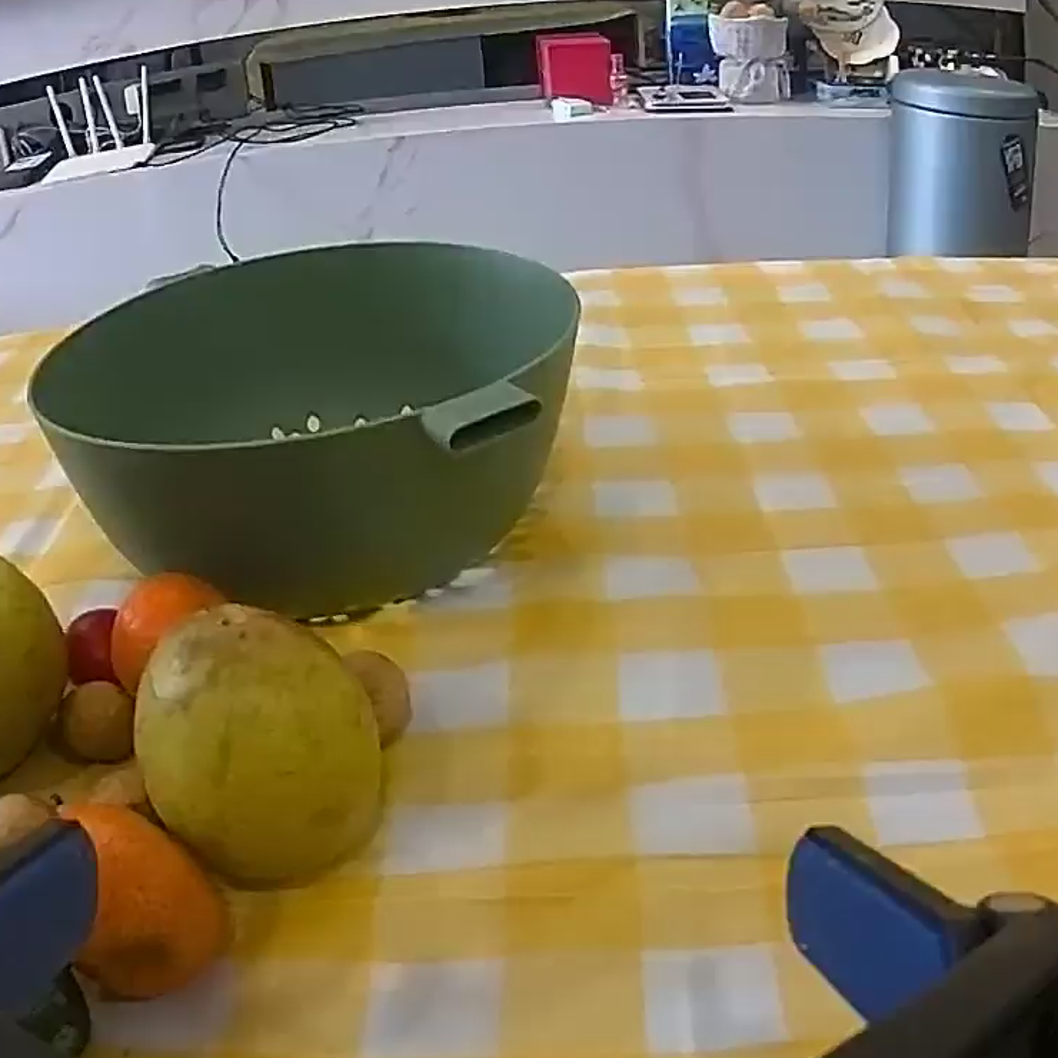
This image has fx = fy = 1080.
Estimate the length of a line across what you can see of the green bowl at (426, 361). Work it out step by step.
Real size ≈ 16.0 cm
Edge pixels: (75, 487), (569, 377)
Apparent size = √((569 - 75)² + (487 - 377)²) = 506 px
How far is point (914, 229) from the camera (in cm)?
155.7
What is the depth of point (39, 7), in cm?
174.8
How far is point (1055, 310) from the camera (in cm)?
53.9
